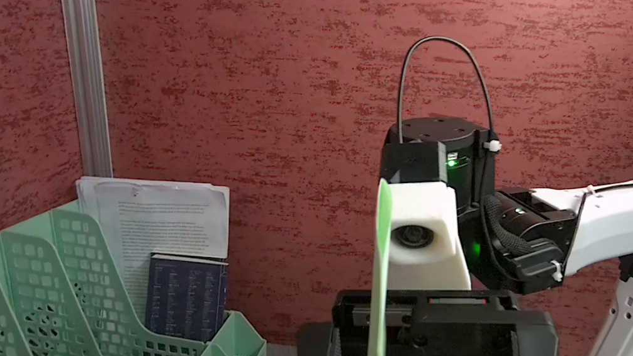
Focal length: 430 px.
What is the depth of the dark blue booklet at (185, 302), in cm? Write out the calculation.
True size: about 12.8 cm
Edge pixels: (182, 337), (190, 257)
Apparent size = sqrt((190 - 182)^2 + (337 - 257)^2) = 80 px
Depth = focal length * true size / apparent size = 430 * 12.8 / 80 = 68.8 cm
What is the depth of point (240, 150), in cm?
76.1
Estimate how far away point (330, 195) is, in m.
0.77
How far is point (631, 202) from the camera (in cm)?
37.6
